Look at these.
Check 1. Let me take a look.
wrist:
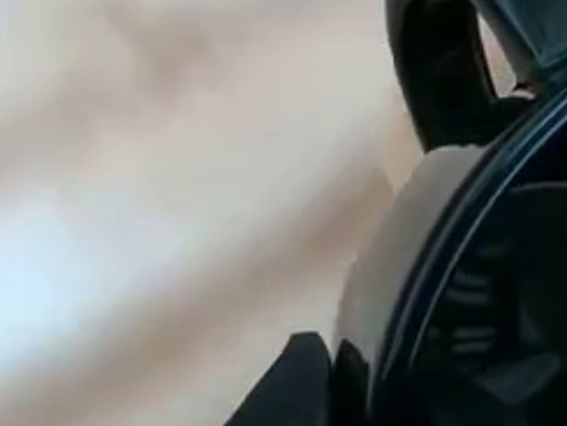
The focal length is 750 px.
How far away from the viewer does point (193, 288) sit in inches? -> Depth: 12.8 inches.
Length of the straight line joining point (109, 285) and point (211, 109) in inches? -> Roughly 3.7 inches in a straight line.
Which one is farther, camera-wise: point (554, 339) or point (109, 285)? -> It's point (109, 285).
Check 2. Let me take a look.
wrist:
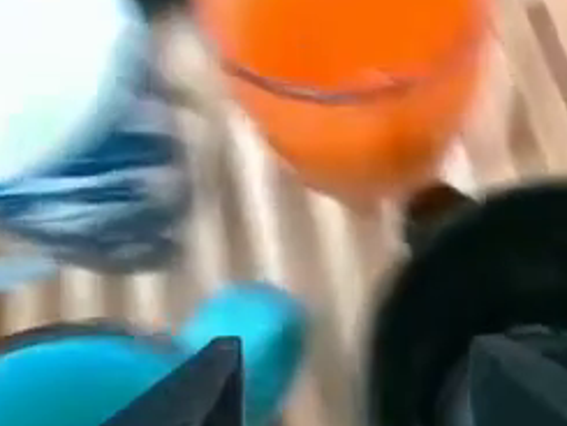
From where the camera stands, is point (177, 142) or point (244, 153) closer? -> Point (177, 142).
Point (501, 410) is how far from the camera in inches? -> Around 3.6 inches.
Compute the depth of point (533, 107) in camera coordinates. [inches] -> Its depth is about 12.1 inches.
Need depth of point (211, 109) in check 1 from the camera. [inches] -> About 13.6 inches.
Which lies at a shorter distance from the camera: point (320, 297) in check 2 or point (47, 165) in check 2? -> That's point (47, 165) in check 2.
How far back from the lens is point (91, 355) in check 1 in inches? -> Point (91, 355) in check 1 sits about 11.9 inches away.
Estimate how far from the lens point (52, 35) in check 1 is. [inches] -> Roughly 12.8 inches.
